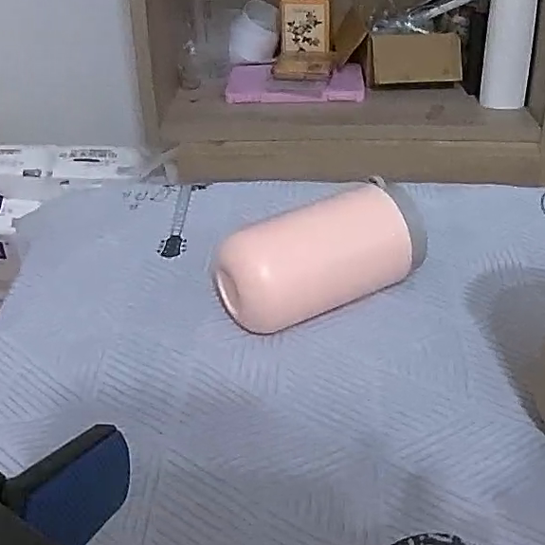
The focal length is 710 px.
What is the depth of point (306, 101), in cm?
88.3
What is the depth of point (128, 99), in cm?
115.7
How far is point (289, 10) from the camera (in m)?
0.931
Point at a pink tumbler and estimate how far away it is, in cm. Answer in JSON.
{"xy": [315, 269], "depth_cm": 39.5}
